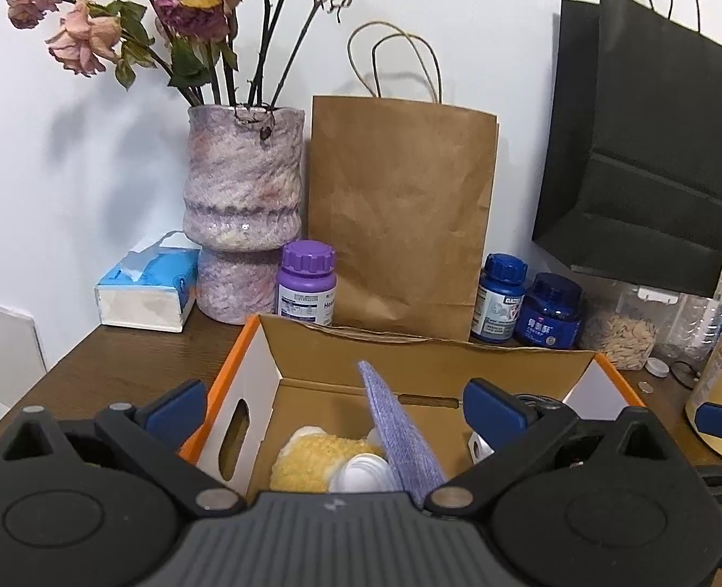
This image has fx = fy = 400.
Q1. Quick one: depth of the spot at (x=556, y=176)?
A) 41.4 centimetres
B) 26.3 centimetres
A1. A

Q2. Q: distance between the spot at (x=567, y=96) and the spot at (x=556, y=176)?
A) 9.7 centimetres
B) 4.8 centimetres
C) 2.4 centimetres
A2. A

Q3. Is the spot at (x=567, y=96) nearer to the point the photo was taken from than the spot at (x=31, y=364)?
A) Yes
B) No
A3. A

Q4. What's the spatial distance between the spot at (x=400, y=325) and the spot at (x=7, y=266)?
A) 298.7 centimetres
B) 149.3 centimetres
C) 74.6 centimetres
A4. C

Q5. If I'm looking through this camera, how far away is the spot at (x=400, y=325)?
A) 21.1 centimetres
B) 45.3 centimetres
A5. B

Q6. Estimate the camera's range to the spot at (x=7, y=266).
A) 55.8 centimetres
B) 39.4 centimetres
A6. A

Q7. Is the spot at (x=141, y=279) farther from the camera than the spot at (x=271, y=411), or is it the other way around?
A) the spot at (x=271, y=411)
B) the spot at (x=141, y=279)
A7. B

